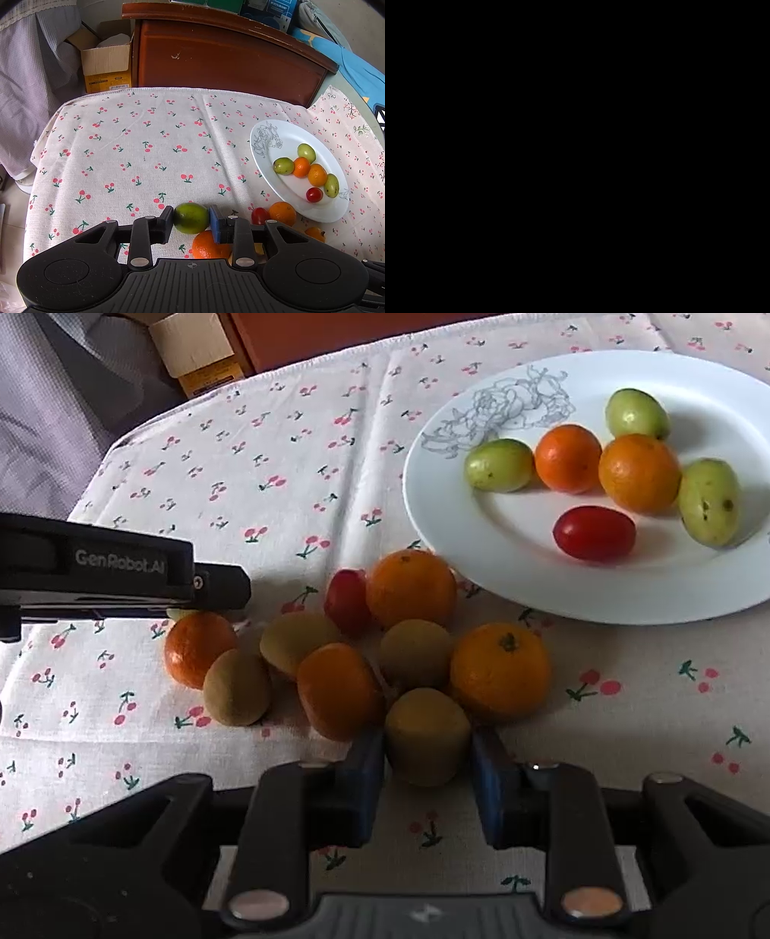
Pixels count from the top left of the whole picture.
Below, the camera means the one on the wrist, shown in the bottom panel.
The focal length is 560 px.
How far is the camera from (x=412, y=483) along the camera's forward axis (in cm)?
25.3

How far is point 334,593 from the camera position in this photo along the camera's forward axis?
222 millimetres

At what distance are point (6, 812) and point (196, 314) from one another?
505 millimetres

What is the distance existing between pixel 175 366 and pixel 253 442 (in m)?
0.282

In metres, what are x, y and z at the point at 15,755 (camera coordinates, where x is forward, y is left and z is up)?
(0.238, 0.190, -0.067)

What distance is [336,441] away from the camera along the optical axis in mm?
332

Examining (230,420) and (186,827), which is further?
(230,420)

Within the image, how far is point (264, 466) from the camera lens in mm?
339

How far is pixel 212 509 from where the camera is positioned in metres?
0.324

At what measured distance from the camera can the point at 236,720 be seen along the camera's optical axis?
0.203 meters

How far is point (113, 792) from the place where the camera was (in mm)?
208

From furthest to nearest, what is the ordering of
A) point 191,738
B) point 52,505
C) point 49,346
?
1. point 52,505
2. point 49,346
3. point 191,738

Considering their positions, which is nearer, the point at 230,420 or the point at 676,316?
the point at 676,316

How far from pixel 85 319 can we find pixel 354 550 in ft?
1.553

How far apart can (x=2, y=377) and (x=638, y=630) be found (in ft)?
2.089

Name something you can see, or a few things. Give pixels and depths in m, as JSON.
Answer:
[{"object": "white plate", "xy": [759, 567], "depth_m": 0.171}, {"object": "brown kiwi", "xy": [427, 735], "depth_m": 0.138}]

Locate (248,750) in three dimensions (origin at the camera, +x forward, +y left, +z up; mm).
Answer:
(204, 51, -46)

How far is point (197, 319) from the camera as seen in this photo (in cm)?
50.9
